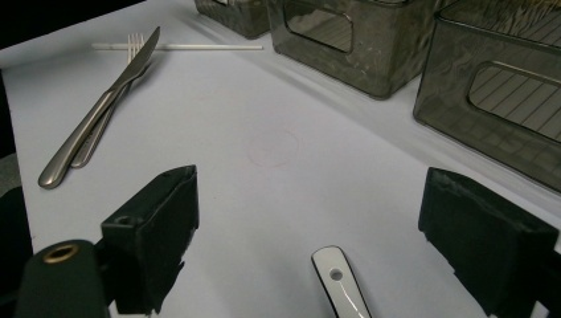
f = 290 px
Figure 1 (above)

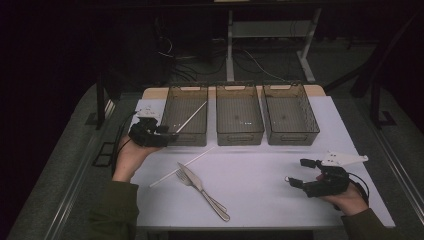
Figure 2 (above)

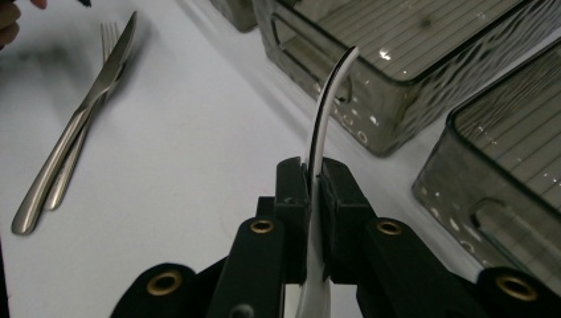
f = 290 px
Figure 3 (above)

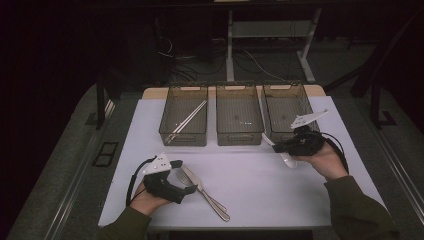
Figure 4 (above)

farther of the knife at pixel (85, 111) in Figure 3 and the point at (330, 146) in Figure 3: The knife at pixel (85, 111) in Figure 3.
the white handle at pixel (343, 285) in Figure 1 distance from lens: 14 centimeters.
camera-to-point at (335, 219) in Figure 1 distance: 17 centimeters.
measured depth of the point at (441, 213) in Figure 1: 9 centimeters.
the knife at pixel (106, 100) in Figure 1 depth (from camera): 28 centimeters.
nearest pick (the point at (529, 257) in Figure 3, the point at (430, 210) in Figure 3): The point at (529, 257) in Figure 3.
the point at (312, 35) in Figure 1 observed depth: 33 centimeters.
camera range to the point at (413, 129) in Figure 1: 21 centimeters.
